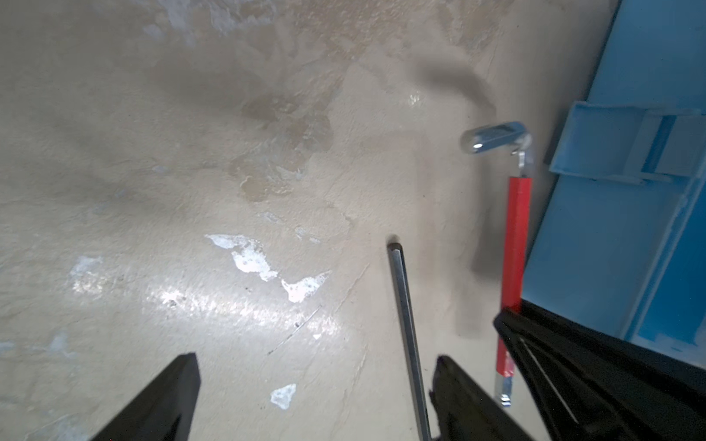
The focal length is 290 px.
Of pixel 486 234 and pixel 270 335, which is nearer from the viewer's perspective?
pixel 270 335

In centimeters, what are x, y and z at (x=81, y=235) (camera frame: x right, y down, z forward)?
(-11.8, 0.7, 11.3)

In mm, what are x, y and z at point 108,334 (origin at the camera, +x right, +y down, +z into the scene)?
(-118, 52, 128)

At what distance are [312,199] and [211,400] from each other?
12.3cm

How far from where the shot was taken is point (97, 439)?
0.192 ft

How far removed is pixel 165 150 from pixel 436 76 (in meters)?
0.153

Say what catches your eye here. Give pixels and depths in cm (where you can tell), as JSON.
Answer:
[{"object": "red key", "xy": [515, 248]}, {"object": "black key", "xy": [406, 315], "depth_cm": 20.9}]

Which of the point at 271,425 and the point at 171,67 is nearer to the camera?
the point at 171,67

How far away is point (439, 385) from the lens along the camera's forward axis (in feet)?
0.319

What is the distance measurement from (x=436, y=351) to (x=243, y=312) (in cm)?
15.8

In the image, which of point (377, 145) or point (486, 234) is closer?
point (377, 145)

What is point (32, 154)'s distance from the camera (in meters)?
0.098

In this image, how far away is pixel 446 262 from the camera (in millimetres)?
222

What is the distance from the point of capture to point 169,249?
13.1cm

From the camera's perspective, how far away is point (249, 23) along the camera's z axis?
123 millimetres

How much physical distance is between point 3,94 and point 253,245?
11.3 cm

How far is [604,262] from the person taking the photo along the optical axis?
0.220 m

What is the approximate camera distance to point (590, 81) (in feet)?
0.798
